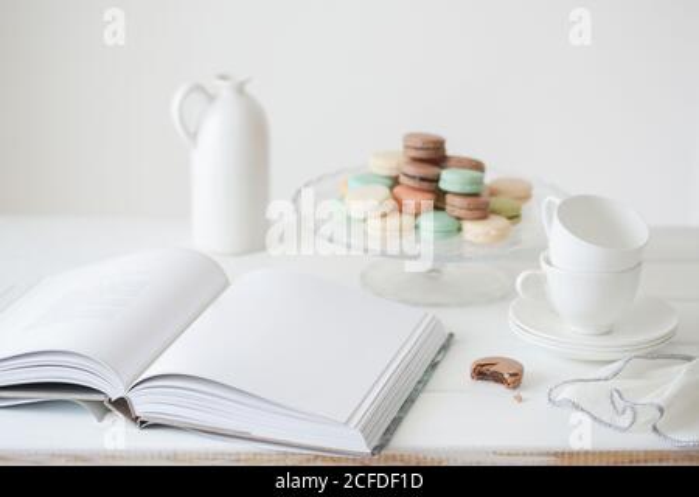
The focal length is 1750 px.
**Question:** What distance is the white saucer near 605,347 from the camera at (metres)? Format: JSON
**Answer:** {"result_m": 1.60}

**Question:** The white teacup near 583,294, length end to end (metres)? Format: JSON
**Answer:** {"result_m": 0.11}

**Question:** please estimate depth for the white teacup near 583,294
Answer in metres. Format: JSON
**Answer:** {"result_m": 1.60}

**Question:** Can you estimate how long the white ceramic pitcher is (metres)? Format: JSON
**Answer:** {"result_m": 0.20}

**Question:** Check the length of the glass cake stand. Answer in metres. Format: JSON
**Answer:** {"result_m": 0.25}

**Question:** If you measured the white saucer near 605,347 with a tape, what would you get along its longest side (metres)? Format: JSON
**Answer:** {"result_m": 0.15}

